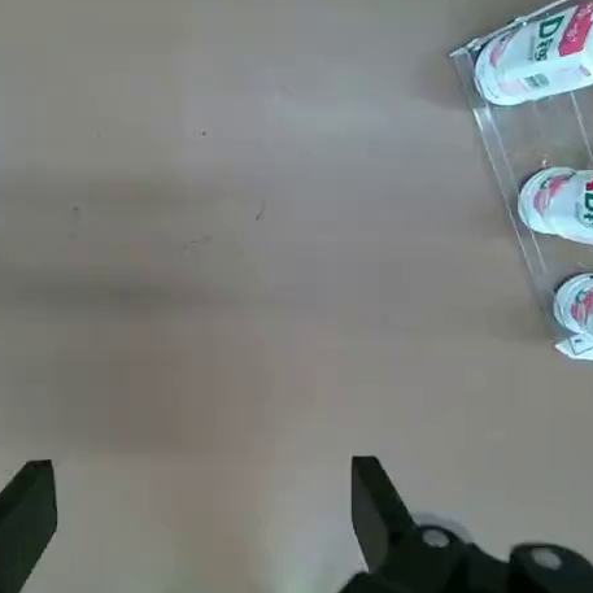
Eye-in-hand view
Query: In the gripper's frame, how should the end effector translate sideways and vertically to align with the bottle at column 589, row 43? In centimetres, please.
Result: right: 24.6cm and up: 19.5cm
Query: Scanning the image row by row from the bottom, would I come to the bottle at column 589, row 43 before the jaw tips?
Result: no
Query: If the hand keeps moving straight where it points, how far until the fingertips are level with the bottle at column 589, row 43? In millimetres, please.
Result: roughly 204mm
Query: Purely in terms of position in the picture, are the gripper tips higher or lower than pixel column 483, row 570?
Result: higher
